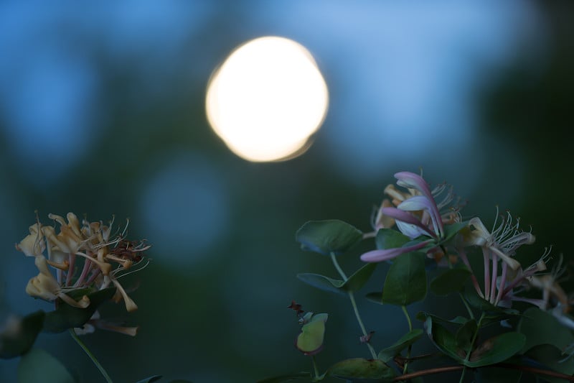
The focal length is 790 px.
Prompt: Please give distance of the green leaf at pixel [339, 283] from point [87, 295]. Give it in inches. Number only.
Response: 5

Prompt: Camera-to-green leaf at pixel [339, 283] range, in inches? Number only.
Response: 16

Prompt: Camera-to-green stem at pixel [354, 305] range, in inches? Number only.
Response: 16

Prompt: Depth estimate for the oval green leaf at pixel [75, 313], please. Give it in inches. Number only.
Response: 15

Prompt: How far off is the green stem at pixel [354, 305] from the oval green leaf at pixel [75, 313], in inches? Number only.
Response: 6

Prompt: What depth does the camera see point [87, 295] at, in inches? Number only.
Response: 15

Prompt: Estimate how far point [78, 312] lies from point [395, 284] in the physical scene. Give it in inches. Number only.
Response: 6

